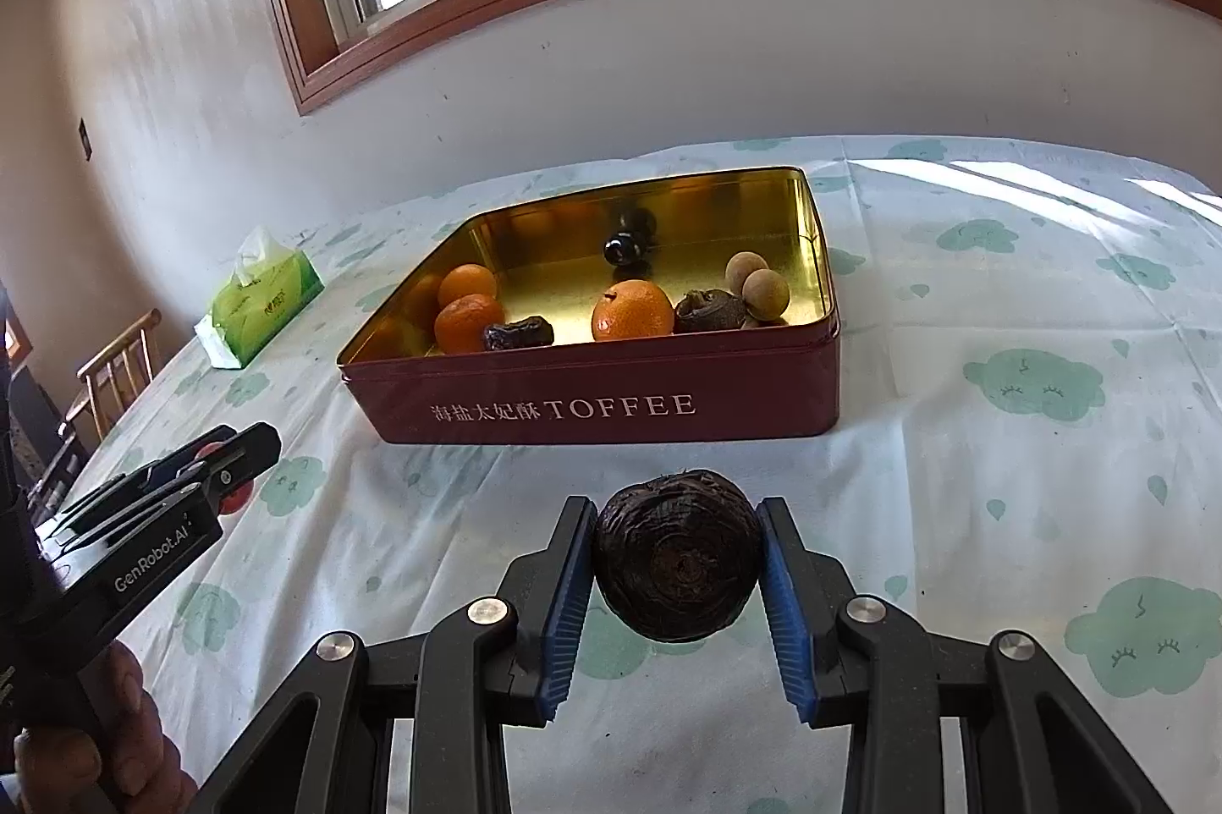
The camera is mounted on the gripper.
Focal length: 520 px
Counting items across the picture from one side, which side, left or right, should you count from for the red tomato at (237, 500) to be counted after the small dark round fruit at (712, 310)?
right
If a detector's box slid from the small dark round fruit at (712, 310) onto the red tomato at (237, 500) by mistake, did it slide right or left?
left
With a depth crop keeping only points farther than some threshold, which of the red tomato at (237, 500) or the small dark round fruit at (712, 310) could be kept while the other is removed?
the small dark round fruit
